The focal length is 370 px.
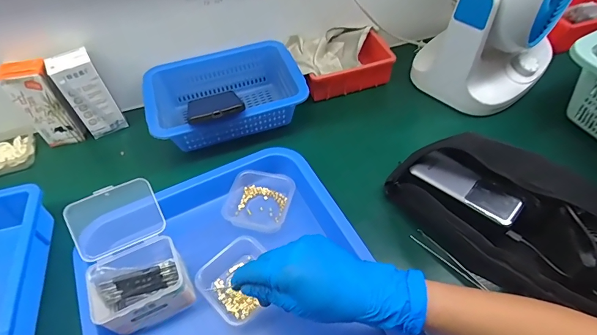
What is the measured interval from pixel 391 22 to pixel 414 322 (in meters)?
0.69

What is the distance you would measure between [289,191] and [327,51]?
0.946ft

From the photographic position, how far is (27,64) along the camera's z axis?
49.7 cm

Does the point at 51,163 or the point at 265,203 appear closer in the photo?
the point at 265,203

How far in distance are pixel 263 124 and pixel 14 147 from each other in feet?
1.26

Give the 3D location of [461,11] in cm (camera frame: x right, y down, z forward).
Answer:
(22.1, -21.1, 49.9)

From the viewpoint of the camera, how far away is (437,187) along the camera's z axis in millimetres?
447

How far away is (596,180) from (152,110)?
0.68 metres

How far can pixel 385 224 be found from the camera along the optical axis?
1.610 ft

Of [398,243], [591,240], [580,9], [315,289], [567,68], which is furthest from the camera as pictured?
[580,9]

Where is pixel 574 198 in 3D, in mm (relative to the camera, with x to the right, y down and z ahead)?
(299, 34, 399)

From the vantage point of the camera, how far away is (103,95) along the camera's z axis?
21.42 inches

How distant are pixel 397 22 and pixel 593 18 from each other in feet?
1.13

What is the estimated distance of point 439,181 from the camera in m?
0.45

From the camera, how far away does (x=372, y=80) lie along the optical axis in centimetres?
61.3

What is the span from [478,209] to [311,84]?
30.6cm

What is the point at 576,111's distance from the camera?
0.55 m

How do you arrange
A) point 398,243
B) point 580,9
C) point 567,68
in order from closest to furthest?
point 398,243 < point 567,68 < point 580,9

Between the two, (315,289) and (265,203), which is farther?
(265,203)

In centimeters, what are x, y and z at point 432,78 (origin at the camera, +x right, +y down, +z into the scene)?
(21.4, -14.3, 59.0)

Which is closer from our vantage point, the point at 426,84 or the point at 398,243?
the point at 398,243

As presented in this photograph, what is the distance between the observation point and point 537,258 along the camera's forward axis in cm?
41.3

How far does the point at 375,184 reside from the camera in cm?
52.6
